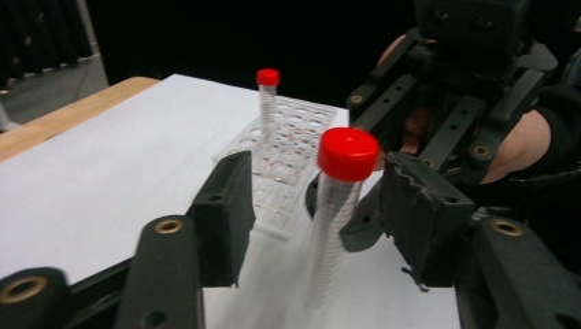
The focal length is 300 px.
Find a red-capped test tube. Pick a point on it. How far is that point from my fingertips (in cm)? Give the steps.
Where the fingertips would meet: at (315, 184), depth ≈ 11.4 cm
Red-capped test tube: at (267, 74), depth ≈ 29.5 cm
Forward = object depth - fingertip depth = 29.5 - 11.4 = 18.1 cm
Right of the fingertips ≈ -3.2 cm
Down from the fingertips ≈ -9.7 cm
Straight-line distance = √(forward² + right² + down²) = √(18.1² + (-3.2)² + (-9.7)²) = 20.8 cm
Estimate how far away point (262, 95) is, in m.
0.305
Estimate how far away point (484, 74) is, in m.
0.142
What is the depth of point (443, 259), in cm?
7.2
